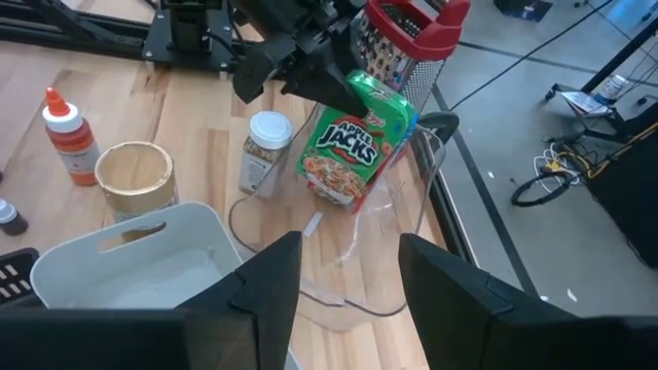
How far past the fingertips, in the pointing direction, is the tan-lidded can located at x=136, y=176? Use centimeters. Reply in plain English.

Projected onto the approach axis, the distance from the fingertips to the tan-lidded can located at x=136, y=176 comes to 16.7 cm.

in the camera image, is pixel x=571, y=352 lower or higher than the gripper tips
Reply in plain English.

Pixel x=571, y=352 is lower in the camera image.

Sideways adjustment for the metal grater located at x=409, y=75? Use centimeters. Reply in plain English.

For the fingers to line up with the metal grater located at x=409, y=75, the hand should shift 8.7 cm right.

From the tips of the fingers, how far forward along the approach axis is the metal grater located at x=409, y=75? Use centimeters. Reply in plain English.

Along the gripper's pointing direction, the metal grater located at x=409, y=75 lies ahead of the fingertips by 32.2 cm.

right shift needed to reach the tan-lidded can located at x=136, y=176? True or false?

false

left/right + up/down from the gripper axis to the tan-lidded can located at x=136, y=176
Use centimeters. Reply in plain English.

Aligning the claw with the tan-lidded can located at x=136, y=176 in gripper coordinates takes 17.1 cm left and 3.3 cm down.

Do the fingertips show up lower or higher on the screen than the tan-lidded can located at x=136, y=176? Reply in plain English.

In the photo, the fingertips appear lower than the tan-lidded can located at x=136, y=176.

